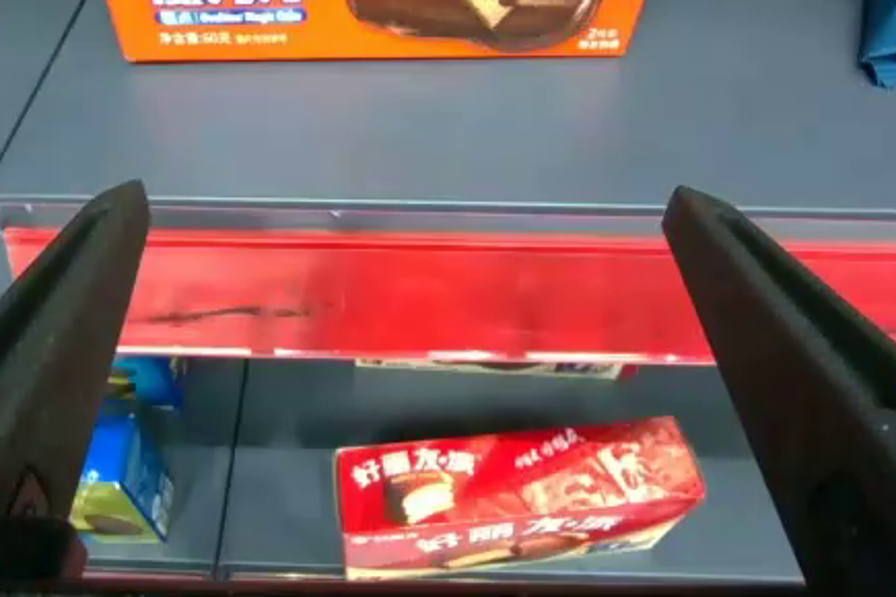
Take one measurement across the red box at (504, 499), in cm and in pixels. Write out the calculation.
Physical span ≈ 23.7 cm
Endpoints: (339, 516), (700, 481)
Apparent span = √((700 - 339)² + (516 - 481)²) = 363 px
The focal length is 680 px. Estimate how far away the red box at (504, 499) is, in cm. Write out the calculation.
Distance = focal length × physical span / apparent span = 680 × 23.7 / 363 = 44.4 cm
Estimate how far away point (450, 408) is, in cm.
57.4
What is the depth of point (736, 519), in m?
0.523
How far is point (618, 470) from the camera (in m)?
0.444
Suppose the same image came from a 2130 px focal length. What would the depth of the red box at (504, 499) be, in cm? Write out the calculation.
Distance = focal length × physical span / apparent span = 2130 × 23.7 / 363 = 139.1 cm
